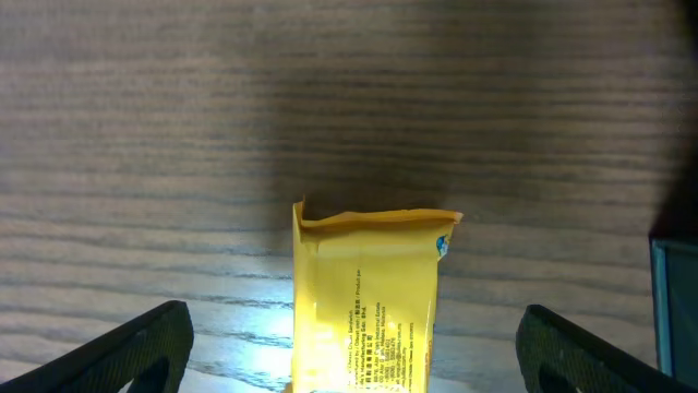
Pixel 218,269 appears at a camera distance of 0.15 m.
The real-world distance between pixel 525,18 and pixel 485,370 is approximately 0.14 m.
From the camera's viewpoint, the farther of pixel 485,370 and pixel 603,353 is pixel 485,370.
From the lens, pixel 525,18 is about 0.14 m away.
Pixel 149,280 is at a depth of 0.15 m.
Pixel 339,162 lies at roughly 0.14 m from the camera.
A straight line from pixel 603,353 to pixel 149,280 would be 0.16 m long.
